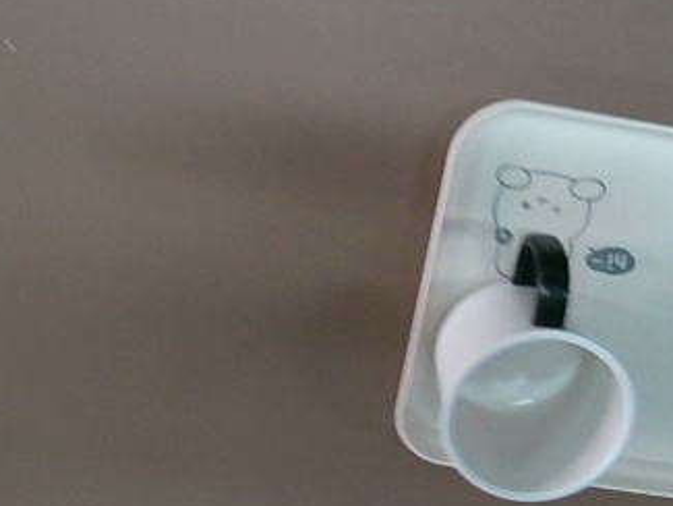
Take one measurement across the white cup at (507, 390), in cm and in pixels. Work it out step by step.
Actual span ≈ 11.2 cm
Opposite edges: (439, 333), (603, 470)
Apparent span = √((603 - 439)² + (470 - 333)²) = 214 px
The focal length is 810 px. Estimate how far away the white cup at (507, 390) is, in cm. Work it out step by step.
Distance from the camera = focal length · actual span / apparent span = 810 · 11.2 / 214 = 42.4 cm
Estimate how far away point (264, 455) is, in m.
0.50
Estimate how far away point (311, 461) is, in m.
0.50
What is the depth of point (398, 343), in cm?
47.1
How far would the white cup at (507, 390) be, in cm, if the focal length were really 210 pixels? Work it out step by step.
Distance from the camera = focal length · actual span / apparent span = 210 · 11.2 / 214 = 11.0 cm
